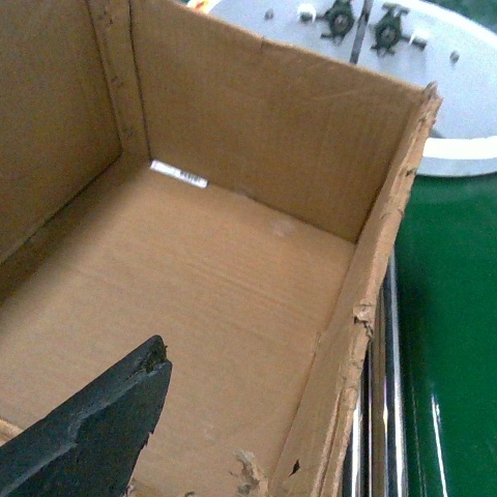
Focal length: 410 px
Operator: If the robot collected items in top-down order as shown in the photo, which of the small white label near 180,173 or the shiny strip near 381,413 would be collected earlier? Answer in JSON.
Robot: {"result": "the small white label"}
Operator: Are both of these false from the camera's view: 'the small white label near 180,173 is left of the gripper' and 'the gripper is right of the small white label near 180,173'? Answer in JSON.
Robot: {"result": "no"}
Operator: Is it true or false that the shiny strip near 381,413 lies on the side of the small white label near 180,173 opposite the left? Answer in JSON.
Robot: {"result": "true"}
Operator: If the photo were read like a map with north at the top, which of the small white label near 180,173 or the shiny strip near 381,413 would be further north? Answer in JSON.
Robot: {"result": "the small white label"}
